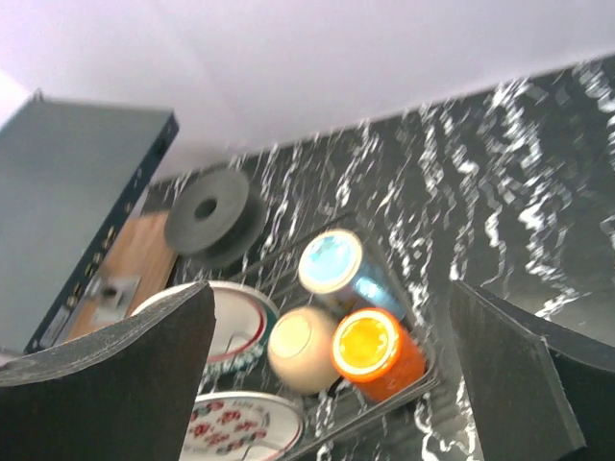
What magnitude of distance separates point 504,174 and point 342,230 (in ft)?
0.885

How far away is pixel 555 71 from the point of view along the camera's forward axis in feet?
2.178

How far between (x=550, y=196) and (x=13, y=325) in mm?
709

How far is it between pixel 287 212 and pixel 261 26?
325 mm

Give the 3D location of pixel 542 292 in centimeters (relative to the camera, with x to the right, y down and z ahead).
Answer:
(28.8, 7.6, 48.7)

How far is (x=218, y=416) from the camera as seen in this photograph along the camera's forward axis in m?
0.465

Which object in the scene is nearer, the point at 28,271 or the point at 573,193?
the point at 573,193

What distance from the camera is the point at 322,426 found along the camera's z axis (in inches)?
21.02

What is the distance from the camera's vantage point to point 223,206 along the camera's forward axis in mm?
789

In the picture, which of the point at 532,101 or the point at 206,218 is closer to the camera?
the point at 532,101

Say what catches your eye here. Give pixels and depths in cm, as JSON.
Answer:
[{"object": "cup", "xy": [376, 351], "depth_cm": 43.5}]

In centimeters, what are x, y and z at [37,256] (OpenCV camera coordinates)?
(-36.2, 3.6, 58.4)

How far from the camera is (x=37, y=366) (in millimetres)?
78

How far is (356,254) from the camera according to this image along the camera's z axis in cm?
48.5

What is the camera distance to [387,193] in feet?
2.296

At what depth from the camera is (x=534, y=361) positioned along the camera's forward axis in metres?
0.082

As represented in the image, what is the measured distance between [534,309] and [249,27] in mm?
626

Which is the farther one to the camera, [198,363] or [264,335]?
[264,335]
